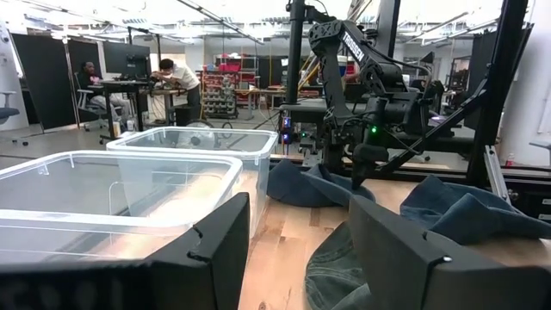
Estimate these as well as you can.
Question: Compared with the surface at (293,83), is the surface at (117,221) farther from the camera?
Answer: Nope

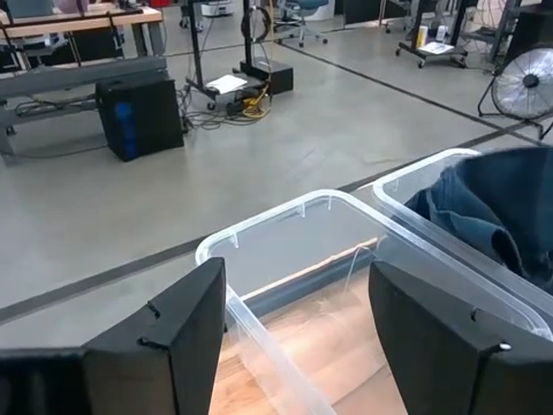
Question: Compared with the surface at (260,198), is the surface at (190,121) farther from the camera?
Answer: Yep

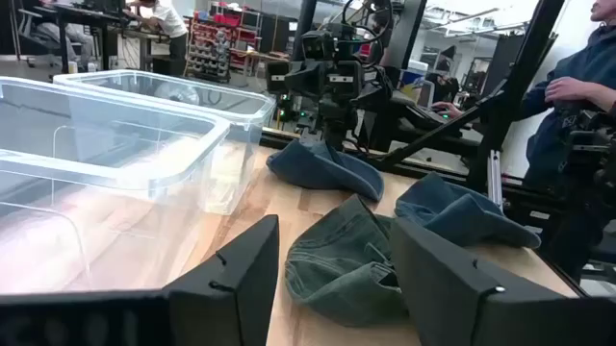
Question: Compared with the surface at (340,200), is the surface at (397,29) farther from the camera?
Answer: Yep

